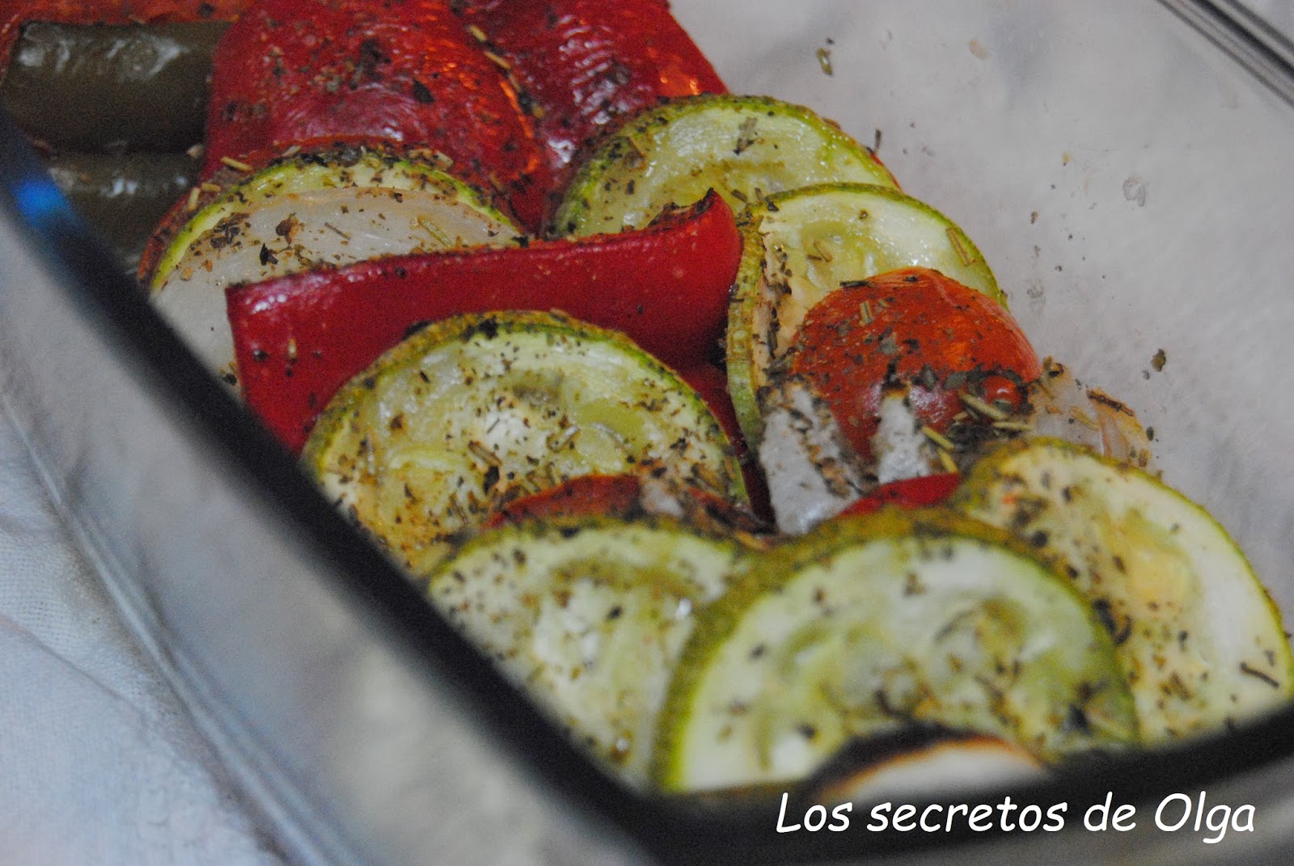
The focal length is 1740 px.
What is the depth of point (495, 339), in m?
0.243
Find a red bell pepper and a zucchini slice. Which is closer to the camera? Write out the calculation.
Red bell pepper: pixel (437, 286), depth ≈ 25.0 cm
Zucchini slice: pixel (890, 654), depth ≈ 19.1 cm
Comparison: 19.1 < 25.0
Closer to the camera: zucchini slice
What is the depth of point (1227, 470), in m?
0.305
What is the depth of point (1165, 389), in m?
0.315
